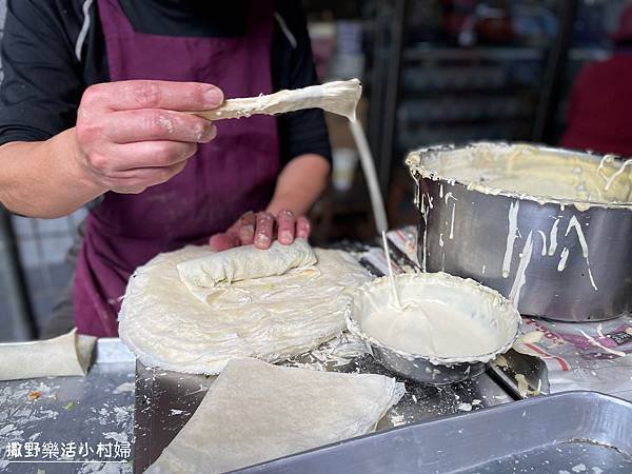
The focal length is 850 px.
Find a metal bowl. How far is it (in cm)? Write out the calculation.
Position in the image: (433, 363)
Edge pixels: (347, 326), (515, 338)
Apparent size = √((515 - 347)² + (338 - 326)²) = 168 px
Actual size ≈ 17.5 cm
Depth = focal length · actual size / apparent size = 850 · 17.5 / 168 = 88.5 cm
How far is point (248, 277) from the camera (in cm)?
107.3
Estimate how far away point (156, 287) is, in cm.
103.5
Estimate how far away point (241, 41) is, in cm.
124.4
